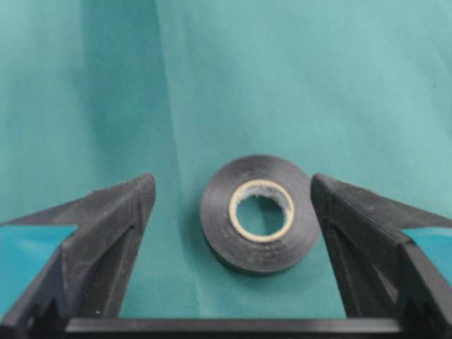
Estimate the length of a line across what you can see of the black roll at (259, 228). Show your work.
Real size ≈ 7.0 cm
Endpoints: (247, 156), (268, 273)
Size in pixels = √((268 − 247)² + (273 − 156)²) = 119 px
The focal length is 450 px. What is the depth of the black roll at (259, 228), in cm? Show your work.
Distance from the camera = focal length × real size ÷ size in pixels = 450 × 7.0 ÷ 119 = 26.5 cm
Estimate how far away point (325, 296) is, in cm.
25.2
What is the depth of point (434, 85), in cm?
31.3
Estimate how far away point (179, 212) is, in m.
0.271
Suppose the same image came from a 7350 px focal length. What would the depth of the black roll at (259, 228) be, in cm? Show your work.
Distance from the camera = focal length × real size ÷ size in pixels = 7350 × 7.0 ÷ 119 = 432.4 cm
